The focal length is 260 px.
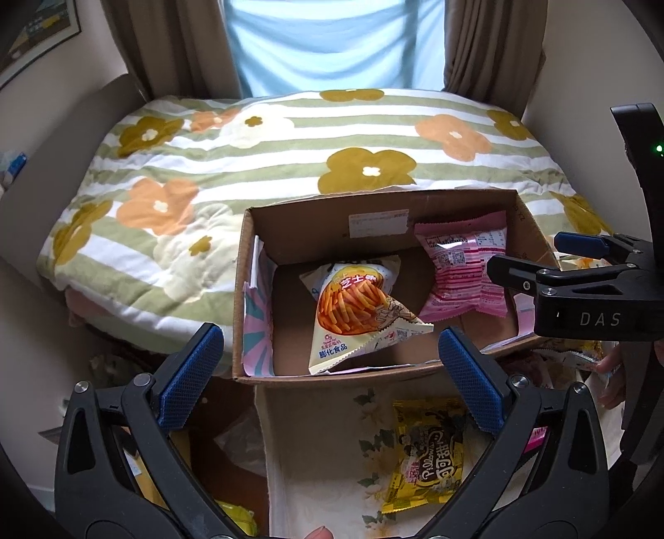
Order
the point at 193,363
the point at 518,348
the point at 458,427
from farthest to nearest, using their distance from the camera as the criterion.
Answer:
the point at 458,427 > the point at 518,348 > the point at 193,363

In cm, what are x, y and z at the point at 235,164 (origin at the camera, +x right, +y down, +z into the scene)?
(-30.7, -28.2, 73.8)

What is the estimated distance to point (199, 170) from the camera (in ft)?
2.401

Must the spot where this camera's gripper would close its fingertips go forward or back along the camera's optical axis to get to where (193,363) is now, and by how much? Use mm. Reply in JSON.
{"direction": "back", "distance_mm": 51}

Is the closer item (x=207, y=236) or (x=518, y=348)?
(x=518, y=348)

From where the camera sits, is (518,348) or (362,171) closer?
(518,348)

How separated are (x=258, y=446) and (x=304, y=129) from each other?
1192 millimetres

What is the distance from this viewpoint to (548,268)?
0.101m

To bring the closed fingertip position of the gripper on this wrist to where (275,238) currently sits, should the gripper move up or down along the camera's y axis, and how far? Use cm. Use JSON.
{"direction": "up", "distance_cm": 5.1}

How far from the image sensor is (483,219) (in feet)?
0.846

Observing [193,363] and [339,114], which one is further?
[339,114]

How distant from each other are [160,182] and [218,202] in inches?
9.96

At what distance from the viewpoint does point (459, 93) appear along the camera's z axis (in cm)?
103.4

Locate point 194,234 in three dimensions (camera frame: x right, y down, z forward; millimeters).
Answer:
(-353, -50, 589)

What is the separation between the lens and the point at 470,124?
83.4 centimetres

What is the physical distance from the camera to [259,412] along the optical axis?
0.642ft

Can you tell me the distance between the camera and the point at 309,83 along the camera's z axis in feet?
3.884

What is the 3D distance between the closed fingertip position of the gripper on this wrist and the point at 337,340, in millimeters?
87

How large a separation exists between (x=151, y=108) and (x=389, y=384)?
1.373 metres

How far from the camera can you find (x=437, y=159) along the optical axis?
0.722 metres

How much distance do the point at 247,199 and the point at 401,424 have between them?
62.2 centimetres

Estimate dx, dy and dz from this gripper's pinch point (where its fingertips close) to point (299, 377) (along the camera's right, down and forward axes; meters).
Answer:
(-0.022, 0.052, 0.033)

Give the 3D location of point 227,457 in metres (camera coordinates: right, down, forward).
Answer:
(-0.411, 0.801, 0.697)

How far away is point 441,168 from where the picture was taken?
2.305ft

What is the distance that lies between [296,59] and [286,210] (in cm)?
128.2

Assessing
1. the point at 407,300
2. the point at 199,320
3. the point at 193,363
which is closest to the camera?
the point at 193,363

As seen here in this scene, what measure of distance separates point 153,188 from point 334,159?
57.5 centimetres
